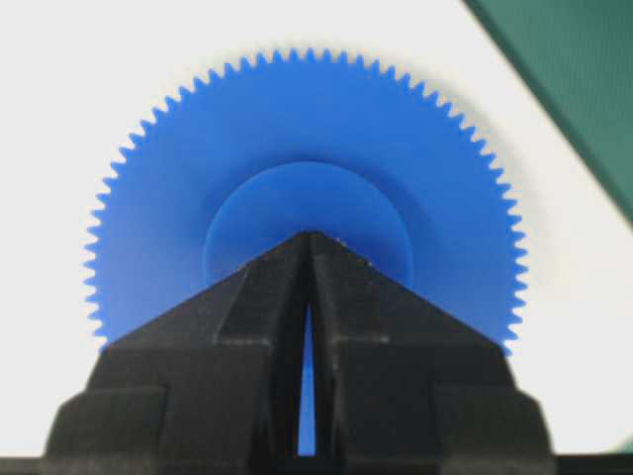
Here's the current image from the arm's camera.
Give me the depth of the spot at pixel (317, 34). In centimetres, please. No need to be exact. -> Approximately 18 cm
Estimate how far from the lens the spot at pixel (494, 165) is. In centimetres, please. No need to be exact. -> Approximately 19 cm
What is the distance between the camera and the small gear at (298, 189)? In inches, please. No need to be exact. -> Approximately 7 in
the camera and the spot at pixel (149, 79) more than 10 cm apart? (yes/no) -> Yes
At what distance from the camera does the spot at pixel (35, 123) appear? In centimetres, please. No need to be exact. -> Approximately 19 cm
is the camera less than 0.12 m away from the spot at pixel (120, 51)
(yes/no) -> No
